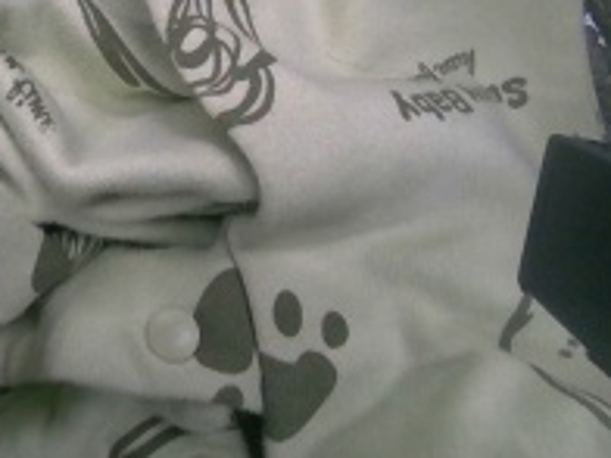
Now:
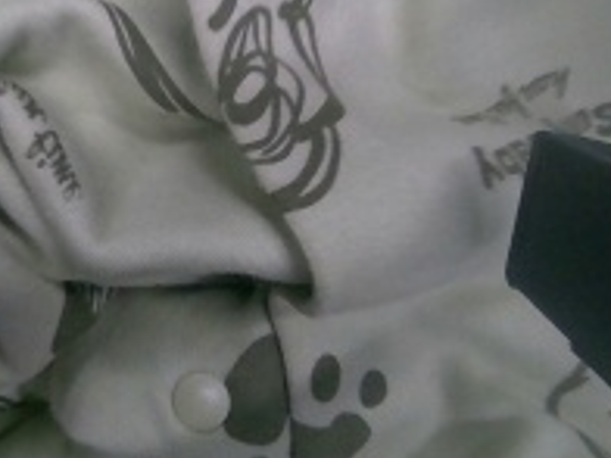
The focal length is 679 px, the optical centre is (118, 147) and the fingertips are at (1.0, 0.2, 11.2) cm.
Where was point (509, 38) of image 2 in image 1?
[418, 23]
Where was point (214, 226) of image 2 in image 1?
[171, 149]
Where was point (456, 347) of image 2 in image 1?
[409, 294]
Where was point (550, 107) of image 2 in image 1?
[463, 80]
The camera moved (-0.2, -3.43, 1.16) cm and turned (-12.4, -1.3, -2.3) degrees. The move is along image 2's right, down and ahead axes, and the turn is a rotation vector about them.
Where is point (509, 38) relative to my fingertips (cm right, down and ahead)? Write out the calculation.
In image 1: (418, 23)
Lens distortion: small
With the camera's turn undone = (418, 23) rotated by (12.4, 1.3, 2.3) degrees = (465, -126)
Disparity in y = -126 - 38 = -164 px
Pixels from centre = -126 - 147 = -273 px
Depth = (focal length × move down - pixels from centre × move ahead) / disparity = (679 × (-3.43) - (-273) × 1.16) / (-164) = (-2328.97 - (-316.68)) / (-164) = -2012.29 / (-164) = 12.3 cm
Right of the camera = (x - centre x) × depth / focal length = (509 - 118) × 12.3 / 679 = 7.1 cm
Down from the camera = (y - centre y) × depth / focal length = (38 - 147) × 12.3 / 679 = -2.0 cm
Offset = (right, down, depth) - fingertips = (7.1, -2.0, 12.3) - (1.0, 0.2, 11.2) = (6.1, -2.2, 1.1) cm
Between the fingers? no
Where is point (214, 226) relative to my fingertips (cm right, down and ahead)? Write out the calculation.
In image 1: (171, 149)
Lens distortion: small
With the camera's turn undone = (171, 149) rotated by (12.4, 1.3, 2.3) degrees = (191, 2)
Disparity in y = 2 - 226 = -224 px
Pixels from centre = 2 - 147 = -145 px
Depth = (focal length × move down - pixels from centre × move ahead) / disparity = (679 × (-3.43) - (-145) × 1.16) / (-224) = (-2328.97 - (-168.2)) / (-224) = -2160.77 / (-224) = 9.6 cm
Right of the camera = (x - centre x) × depth / focal length = (214 - 118) × 9.6 / 679 = 1.4 cm
Down from the camera = (y - centre y) × depth / focal length = (226 - 147) × 9.6 / 679 = 1.1 cm
Offset = (right, down, depth) - fingertips = (1.4, 1.1, 9.6) - (1.0, 0.2, 11.2) = (0.4, 0.9, -1.6) cm
Between the fingers? yes
